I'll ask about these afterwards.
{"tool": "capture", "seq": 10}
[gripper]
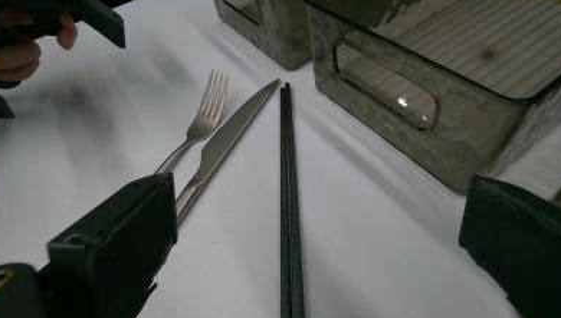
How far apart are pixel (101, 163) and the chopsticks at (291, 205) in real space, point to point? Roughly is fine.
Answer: ~17cm
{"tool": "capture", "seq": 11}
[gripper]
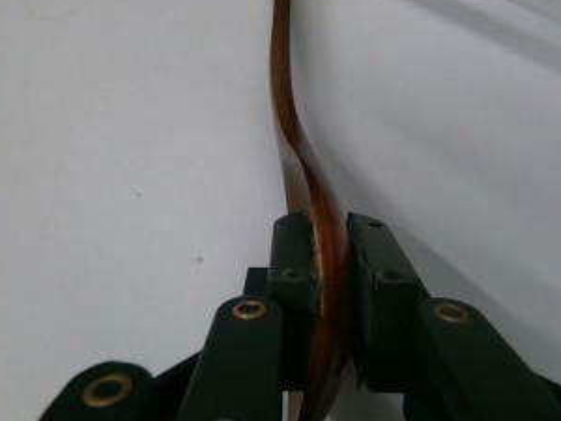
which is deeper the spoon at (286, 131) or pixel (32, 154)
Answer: Pixel (32, 154) is further.
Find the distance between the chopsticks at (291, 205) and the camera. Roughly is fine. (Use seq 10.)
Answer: The chopsticks at (291, 205) sits about 20cm away.
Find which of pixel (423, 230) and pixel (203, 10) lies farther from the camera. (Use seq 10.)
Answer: I'd go with pixel (203, 10).
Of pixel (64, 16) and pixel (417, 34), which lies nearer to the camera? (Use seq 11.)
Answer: Looks like pixel (417, 34).
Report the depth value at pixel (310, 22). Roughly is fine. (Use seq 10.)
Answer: It's 22cm away.
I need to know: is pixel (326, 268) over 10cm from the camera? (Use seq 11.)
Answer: No.
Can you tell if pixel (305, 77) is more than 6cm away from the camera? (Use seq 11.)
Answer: Yes.
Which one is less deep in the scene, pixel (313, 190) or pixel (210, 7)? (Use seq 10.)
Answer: Pixel (313, 190), I think.
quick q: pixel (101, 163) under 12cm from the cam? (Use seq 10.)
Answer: No.
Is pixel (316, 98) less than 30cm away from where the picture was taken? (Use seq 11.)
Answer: Yes.
